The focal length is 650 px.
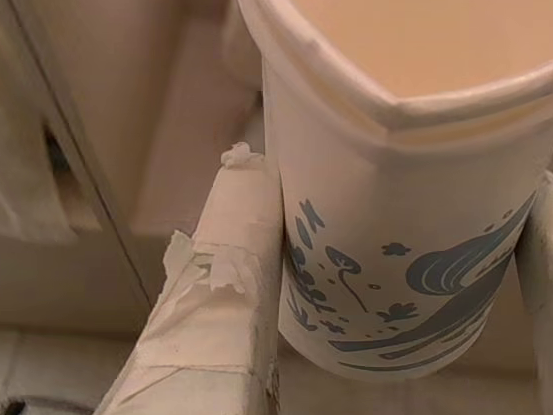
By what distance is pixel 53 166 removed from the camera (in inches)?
30.80

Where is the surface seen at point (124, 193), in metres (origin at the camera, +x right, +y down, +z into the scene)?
(-0.163, -0.015, 0.733)

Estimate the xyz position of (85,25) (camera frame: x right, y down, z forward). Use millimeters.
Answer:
(-162, -156, 585)

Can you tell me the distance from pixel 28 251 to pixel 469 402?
2.341ft

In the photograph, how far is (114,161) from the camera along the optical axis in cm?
69.4

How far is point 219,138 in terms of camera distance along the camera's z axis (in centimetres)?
82.3

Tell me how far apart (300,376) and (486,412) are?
315 mm

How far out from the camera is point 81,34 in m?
0.577

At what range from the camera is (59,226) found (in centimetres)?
77.1

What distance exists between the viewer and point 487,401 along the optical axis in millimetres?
1049

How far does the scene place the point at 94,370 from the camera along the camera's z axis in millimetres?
1098

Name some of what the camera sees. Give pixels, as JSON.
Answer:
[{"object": "cup", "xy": [416, 168]}]

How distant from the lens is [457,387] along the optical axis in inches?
41.80
